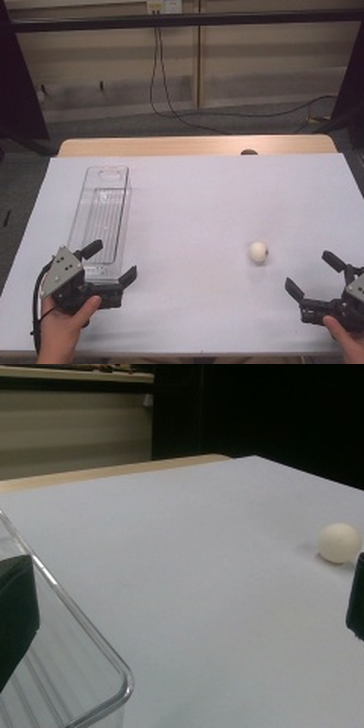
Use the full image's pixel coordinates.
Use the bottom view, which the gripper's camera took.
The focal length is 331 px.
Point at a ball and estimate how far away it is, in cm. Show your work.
Pixel: (339, 541)
Edges: (339, 524), (339, 565)
Size in pixels = 565 - 524 = 41 px
True size ≈ 4.0 cm
Distance = focal length * true size / size in pixels = 331 * 4.0 / 41 = 32.3 cm
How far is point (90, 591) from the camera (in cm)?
25.9
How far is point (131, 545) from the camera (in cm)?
32.5
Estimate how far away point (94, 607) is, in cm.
24.3
